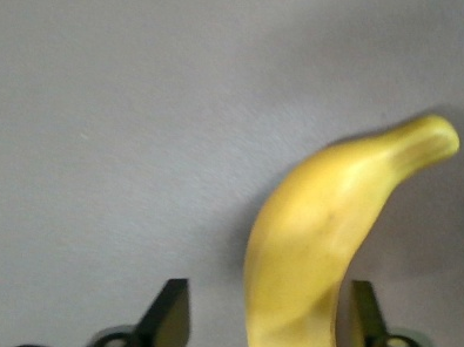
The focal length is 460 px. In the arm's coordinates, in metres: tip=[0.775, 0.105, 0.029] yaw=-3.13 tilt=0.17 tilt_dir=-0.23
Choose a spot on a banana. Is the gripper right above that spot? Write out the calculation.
Banana: at (316, 246)
Going straight down, the gripper lands at: (267, 317)
Offset right in the picture ≈ 0.018 m
Offset up in the picture ≈ 0.028 m
Picture right, in the arm's axes = (cos(yaw), sin(yaw)) = (cos(-3.13), sin(-3.13)) = (-1.000, -0.012)
Picture up, in the arm's axes = (-sin(yaw), cos(yaw)) = (0.012, -1.000)
Move = offset right · picture right + offset up · picture up = 0.018 · (-1.000, -0.012) + 0.028 · (0.012, -1.000) = (-0.018, -0.028) m
Goal = tip + move = (0.775, 0.105) + (-0.018, -0.028) = (0.757, 0.077) m
Length of the move = √((-0.018)² + (-0.028)²) = 0.033 m
Lined up (within 0.02 m)? 0.033 ≥ 0.02, so no
